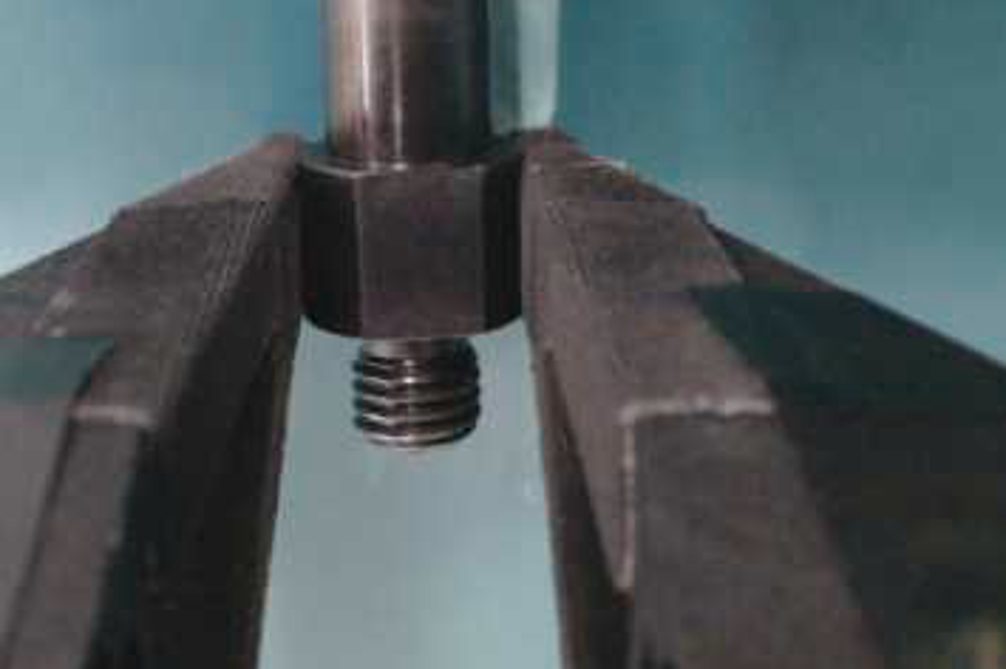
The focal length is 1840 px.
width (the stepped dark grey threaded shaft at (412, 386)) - 0.4 in
